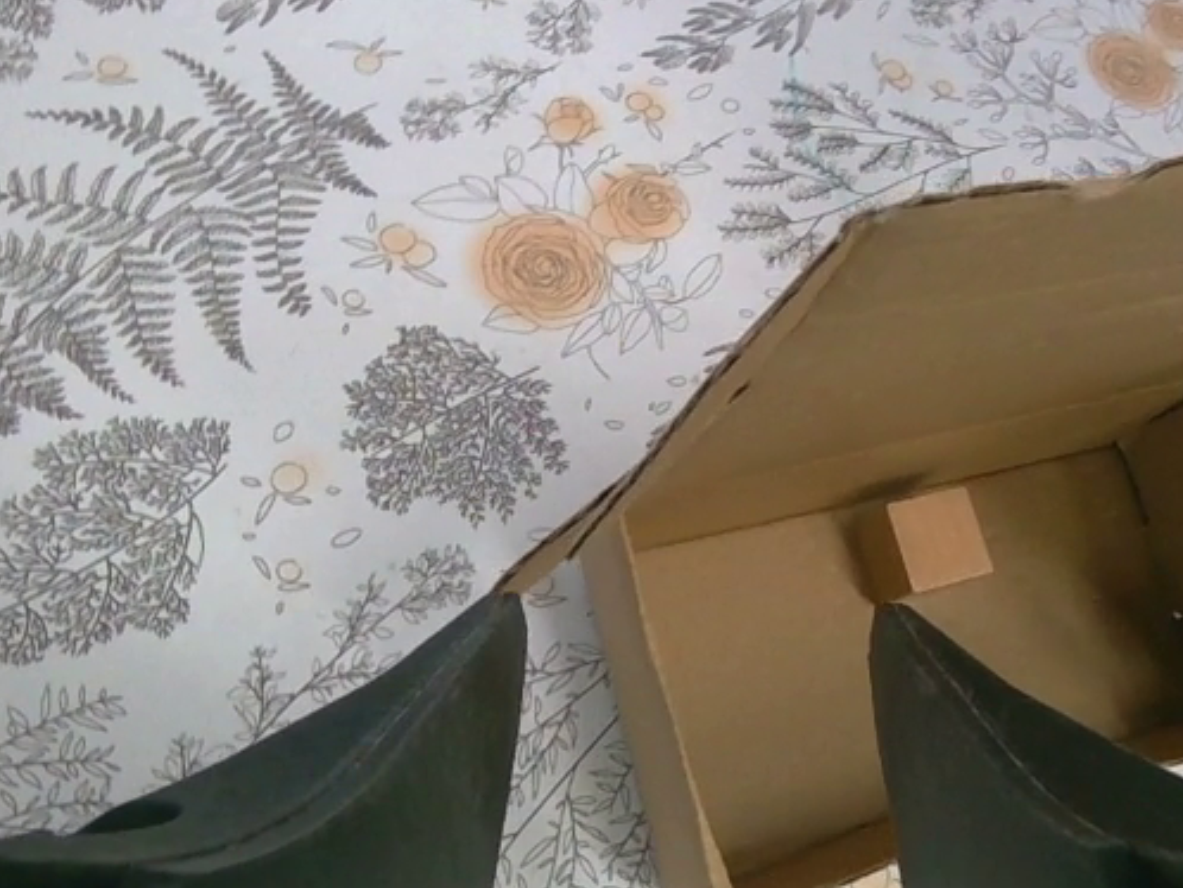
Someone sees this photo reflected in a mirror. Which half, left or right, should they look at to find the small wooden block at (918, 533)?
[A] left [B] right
A
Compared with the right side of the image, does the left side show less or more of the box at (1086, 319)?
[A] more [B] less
B
